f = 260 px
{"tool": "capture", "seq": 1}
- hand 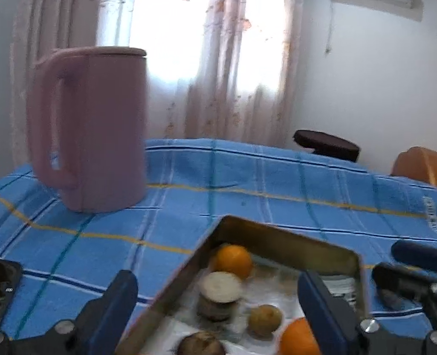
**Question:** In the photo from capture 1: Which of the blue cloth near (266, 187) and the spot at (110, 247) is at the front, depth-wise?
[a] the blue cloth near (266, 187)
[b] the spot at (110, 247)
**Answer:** [b]

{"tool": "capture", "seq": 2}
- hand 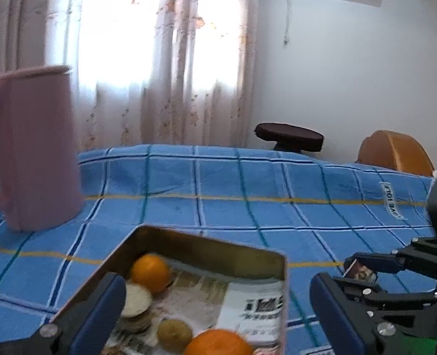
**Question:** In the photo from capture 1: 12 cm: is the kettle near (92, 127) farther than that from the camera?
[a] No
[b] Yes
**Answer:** [b]

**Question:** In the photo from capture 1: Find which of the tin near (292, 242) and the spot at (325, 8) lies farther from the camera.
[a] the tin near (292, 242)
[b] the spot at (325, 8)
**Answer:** [b]

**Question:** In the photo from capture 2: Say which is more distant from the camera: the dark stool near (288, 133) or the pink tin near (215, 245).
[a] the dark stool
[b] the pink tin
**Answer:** [a]

